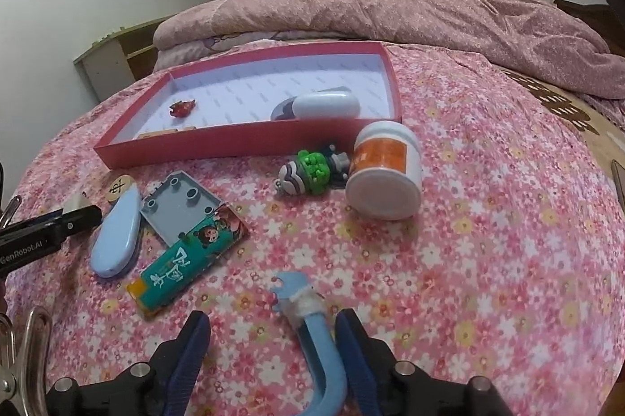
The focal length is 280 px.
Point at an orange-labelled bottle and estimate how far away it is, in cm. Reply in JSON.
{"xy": [385, 172], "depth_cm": 11.8}
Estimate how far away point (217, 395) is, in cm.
11.6
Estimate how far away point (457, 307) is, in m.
0.108
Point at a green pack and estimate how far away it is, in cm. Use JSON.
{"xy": [188, 266], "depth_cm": 14.9}
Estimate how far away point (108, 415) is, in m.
0.056
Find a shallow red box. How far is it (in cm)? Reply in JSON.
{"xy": [228, 141], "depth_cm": 18.9}
